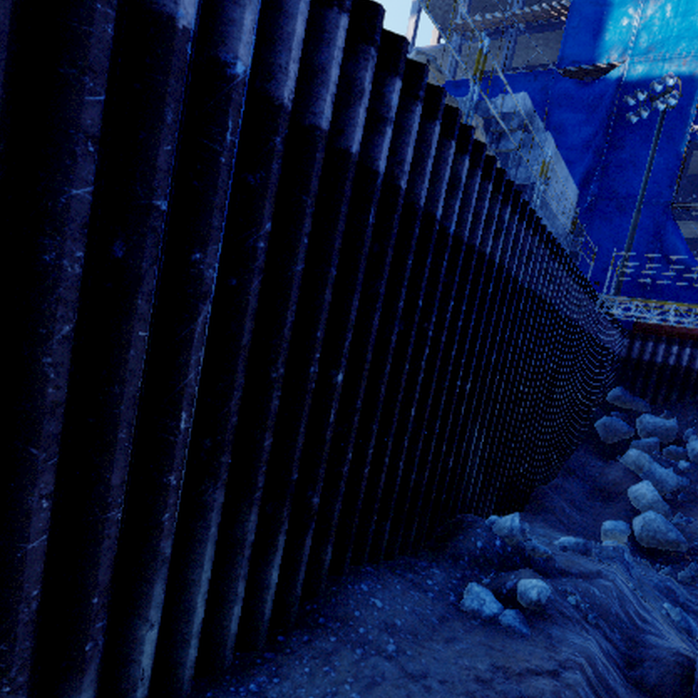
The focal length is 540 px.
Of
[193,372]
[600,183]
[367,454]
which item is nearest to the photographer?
[193,372]

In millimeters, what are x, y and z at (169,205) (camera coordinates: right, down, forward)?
(-1170, -908, 3493)

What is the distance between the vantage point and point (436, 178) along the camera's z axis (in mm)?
6651

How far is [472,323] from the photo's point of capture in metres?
8.49

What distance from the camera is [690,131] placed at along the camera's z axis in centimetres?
3260

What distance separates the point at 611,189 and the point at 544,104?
7.26 metres

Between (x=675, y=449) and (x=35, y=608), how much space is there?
23973mm

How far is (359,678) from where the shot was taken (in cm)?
490

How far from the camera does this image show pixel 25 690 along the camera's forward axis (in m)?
2.95

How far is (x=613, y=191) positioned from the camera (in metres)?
34.2

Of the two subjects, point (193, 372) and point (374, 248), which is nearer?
point (193, 372)

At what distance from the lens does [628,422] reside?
2493 centimetres

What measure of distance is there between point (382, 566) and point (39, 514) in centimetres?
540

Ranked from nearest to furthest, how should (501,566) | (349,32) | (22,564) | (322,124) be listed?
(22,564) < (322,124) < (349,32) < (501,566)

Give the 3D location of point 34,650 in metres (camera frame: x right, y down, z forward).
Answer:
(-1.95, 1.87, 3.01)

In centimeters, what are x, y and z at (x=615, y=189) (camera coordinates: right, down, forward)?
(1557, -912, 3412)

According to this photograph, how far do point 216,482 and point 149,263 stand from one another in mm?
1815

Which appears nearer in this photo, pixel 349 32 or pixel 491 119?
pixel 349 32

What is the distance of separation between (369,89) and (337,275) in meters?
1.63

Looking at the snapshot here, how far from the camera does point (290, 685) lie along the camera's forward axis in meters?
4.66

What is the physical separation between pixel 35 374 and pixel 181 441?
3.86ft

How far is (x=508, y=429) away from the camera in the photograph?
1186cm
